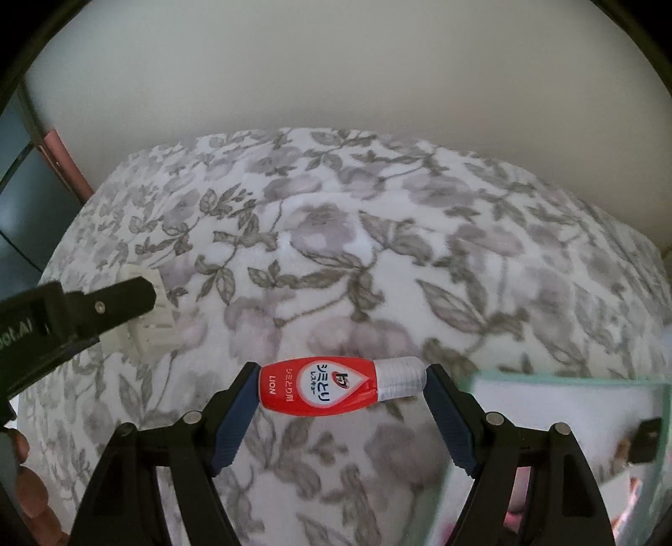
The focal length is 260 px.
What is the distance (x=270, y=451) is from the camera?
0.149 m

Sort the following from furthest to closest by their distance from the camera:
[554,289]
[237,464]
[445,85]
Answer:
[445,85]
[554,289]
[237,464]

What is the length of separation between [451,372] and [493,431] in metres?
0.101

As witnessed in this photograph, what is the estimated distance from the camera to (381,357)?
0.171 meters

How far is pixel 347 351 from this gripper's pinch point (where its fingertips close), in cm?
4.7

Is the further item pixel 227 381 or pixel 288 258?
pixel 288 258

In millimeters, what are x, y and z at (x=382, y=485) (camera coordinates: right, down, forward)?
(27, 122, 132)

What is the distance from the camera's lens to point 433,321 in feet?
0.584

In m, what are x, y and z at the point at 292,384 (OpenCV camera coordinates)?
(-0.020, 0.037, 0.104)

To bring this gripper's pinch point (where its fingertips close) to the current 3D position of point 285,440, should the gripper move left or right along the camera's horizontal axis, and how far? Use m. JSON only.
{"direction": "left", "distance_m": 0.038}

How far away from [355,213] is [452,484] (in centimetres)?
22.2

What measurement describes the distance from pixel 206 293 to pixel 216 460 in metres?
0.181

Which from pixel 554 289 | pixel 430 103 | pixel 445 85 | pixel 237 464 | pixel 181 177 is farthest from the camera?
pixel 181 177

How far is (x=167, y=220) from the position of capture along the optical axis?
27.3 cm

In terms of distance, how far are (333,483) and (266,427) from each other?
0.059 metres

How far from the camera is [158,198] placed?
0.305 metres

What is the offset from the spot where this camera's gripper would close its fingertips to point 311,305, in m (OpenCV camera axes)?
(-0.023, -0.030, 0.066)

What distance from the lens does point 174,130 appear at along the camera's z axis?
405mm

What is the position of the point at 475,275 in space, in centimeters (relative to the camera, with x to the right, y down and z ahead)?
(10.8, -1.7, 18.9)

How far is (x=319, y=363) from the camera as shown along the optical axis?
0.110 meters

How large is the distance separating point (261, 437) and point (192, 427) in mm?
104

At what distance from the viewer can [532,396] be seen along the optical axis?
139mm

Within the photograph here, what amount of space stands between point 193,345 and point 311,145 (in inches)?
10.98

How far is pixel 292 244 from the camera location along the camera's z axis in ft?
0.697

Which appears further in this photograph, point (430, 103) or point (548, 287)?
point (430, 103)

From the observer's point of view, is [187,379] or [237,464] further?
[187,379]

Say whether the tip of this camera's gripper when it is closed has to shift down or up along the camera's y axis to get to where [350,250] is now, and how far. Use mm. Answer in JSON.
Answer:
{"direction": "up", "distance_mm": 74}
